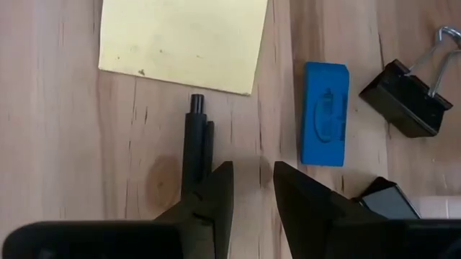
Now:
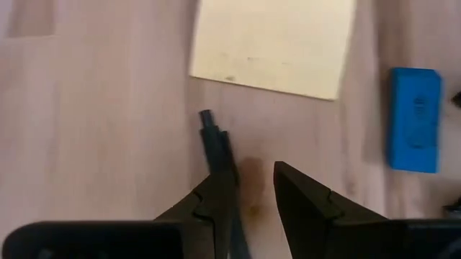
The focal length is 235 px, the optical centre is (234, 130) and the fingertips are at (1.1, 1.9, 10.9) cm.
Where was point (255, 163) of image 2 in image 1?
[169, 161]
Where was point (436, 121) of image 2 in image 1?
[344, 116]
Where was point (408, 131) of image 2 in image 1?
[317, 126]
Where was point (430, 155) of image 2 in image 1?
[338, 149]
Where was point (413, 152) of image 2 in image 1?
[322, 147]
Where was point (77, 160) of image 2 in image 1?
out of view
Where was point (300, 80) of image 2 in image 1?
[214, 74]
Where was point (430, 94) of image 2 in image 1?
[339, 89]
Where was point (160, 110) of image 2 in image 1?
[69, 106]
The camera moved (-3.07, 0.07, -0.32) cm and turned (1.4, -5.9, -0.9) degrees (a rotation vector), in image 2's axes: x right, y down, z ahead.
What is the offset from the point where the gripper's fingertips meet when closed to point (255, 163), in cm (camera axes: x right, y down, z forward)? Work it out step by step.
Match in image 1: (169, 161)
Lens distortion: small
Corrected for the turn = (169, 161) rotated by (-1.4, 5.9, 0.9) degrees = (194, 165)
Disparity in x = 194 - 255 = -61 px
Pixels from centre = 194 - 234 = -40 px
Depth = (focal length · move right - pixels from centre · move ahead) / disparity = (235 · (-3.07) - (-40) · (-0.32)) / (-61) = (-721.45 - 12.8) / (-61) = -734.25 / (-61) = 12.0 cm
Right of the camera = (x - centre x) · depth / focal length = (255 - 234) · 12.0 / 235 = 1.1 cm
Down from the camera = (y - centre y) · depth / focal length = (163 - 130) · 12.0 / 235 = 1.7 cm
From the fingertips = (right, down, depth) - fingertips = (1.1, 1.7, 12.0) - (1.1, 1.9, 10.9) = (0.0, -0.2, 1.1) cm
Between the fingers? maybe
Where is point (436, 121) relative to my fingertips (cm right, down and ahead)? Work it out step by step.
Match in image 1: (344, 116)
Lens distortion: small
Corrected for the turn = (344, 116) rotated by (-1.4, 5.9, 0.9) degrees = (375, 123)
Disparity in x = 375 - 436 = -61 px
Pixels from centre = 375 - 234 = 141 px
Depth = (focal length · move right - pixels from centre · move ahead) / disparity = (235 · (-3.07) - 141 · (-0.32)) / (-61) = (-721.45 - (-45.12)) / (-61) = -676.33 / (-61) = 11.1 cm
Right of the camera ≈ 9.7 cm
Down from the camera ≈ -0.4 cm
From the fingertips = (right, down, depth) - fingertips = (9.7, -0.4, 11.1) - (1.1, 1.9, 10.9) = (8.6, -2.3, 0.2) cm
Between the fingers? no
